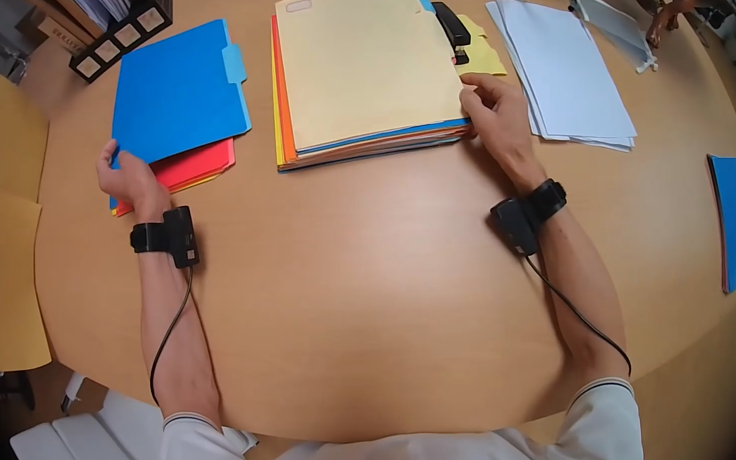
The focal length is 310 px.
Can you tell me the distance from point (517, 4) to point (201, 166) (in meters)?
0.608

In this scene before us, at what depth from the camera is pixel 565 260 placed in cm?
29.4

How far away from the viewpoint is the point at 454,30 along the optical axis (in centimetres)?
36.1

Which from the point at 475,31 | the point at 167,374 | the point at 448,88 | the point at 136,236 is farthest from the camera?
the point at 475,31

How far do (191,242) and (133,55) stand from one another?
1.378 feet

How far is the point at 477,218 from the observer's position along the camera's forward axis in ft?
1.185

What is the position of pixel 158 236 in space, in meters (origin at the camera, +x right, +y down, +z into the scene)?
(-0.251, 0.013, 0.311)

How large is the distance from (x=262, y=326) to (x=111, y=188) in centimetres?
26.9

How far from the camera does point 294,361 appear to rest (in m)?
0.332

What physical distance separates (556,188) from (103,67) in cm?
90.4

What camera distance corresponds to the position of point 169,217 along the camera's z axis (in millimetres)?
309

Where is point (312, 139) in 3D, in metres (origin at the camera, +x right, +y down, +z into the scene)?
(-0.064, -0.106, 0.347)

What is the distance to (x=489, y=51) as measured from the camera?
1.331 feet

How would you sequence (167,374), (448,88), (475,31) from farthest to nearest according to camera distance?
(475,31), (448,88), (167,374)

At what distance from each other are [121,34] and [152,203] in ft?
1.588

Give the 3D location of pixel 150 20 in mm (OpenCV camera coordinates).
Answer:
(-452, -443, 419)

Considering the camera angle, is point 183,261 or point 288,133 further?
point 288,133

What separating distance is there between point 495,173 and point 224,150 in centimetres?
36.8

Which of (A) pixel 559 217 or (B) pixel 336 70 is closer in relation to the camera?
(A) pixel 559 217

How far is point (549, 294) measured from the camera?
33.2 centimetres

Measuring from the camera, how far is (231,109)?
0.393 metres

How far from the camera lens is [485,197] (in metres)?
0.369
